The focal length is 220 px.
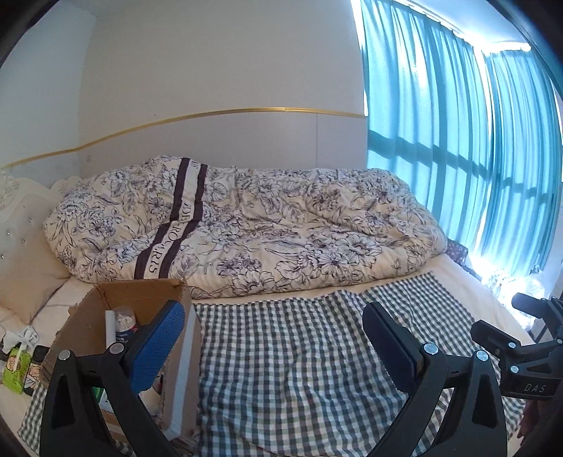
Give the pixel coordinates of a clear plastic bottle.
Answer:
(126, 322)

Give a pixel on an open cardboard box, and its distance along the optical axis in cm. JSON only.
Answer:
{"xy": [141, 295], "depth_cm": 36.5}

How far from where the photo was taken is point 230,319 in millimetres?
480

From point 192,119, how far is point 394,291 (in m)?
1.301

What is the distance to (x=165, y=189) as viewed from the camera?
766mm

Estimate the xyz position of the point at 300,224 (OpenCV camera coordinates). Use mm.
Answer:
(98, -59, 776)

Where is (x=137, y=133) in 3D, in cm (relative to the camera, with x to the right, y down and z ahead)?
(-86.8, -69.0, 106.4)

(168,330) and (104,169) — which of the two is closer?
(168,330)

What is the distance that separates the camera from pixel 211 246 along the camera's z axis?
662 mm

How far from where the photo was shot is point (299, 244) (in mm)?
634

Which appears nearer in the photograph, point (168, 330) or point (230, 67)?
point (168, 330)

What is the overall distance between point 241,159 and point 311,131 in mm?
441

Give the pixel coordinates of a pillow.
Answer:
(28, 278)

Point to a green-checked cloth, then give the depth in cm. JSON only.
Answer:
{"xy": [292, 352], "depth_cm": 38.7}

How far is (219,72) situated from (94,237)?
1112 millimetres

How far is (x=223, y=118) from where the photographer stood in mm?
1087

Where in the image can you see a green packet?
(17, 370)

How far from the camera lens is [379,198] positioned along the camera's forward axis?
2.445ft

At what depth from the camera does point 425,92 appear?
1.036 meters

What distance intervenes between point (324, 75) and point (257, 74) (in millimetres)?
403

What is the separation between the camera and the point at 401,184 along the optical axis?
83.8 cm

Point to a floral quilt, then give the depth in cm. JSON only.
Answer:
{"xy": [246, 225], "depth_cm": 78.4}

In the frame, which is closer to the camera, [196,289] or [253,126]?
[196,289]
